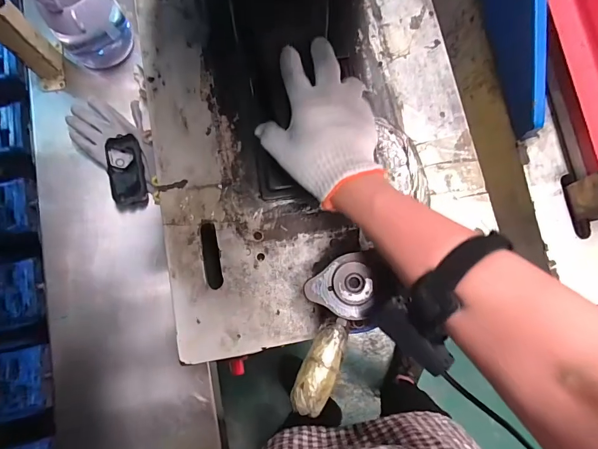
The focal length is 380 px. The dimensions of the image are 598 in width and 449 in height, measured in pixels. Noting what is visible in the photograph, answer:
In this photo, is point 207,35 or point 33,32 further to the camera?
point 33,32

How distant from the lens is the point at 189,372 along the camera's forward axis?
0.57 meters

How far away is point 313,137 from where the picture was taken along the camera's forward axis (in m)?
0.37

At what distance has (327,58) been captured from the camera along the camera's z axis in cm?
40.0

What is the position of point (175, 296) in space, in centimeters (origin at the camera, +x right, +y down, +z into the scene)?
(-14.3, 8.3, 43.6)

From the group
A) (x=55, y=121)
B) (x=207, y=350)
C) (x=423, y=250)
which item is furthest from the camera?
(x=55, y=121)

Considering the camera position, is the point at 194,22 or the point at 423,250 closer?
the point at 423,250

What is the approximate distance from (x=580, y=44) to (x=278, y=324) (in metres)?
0.49

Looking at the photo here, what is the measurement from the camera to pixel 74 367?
22.31 inches

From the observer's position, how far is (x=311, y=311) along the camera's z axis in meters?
0.44

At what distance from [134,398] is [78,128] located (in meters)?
0.43

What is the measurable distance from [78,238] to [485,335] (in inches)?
22.88

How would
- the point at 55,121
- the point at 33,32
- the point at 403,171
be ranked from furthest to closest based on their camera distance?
1. the point at 55,121
2. the point at 33,32
3. the point at 403,171

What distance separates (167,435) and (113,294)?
0.22m

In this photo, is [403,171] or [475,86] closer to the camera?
[403,171]

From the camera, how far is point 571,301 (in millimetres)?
229

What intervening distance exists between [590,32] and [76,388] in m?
0.83

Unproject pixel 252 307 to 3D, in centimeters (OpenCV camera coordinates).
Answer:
(-5.4, 9.5, 43.5)

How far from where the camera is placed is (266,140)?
1.337 ft

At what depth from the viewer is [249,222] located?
45.4 cm

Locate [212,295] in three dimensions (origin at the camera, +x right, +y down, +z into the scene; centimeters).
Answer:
(-10.0, 8.2, 43.8)

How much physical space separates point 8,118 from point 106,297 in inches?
14.51

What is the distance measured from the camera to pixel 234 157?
0.47 meters
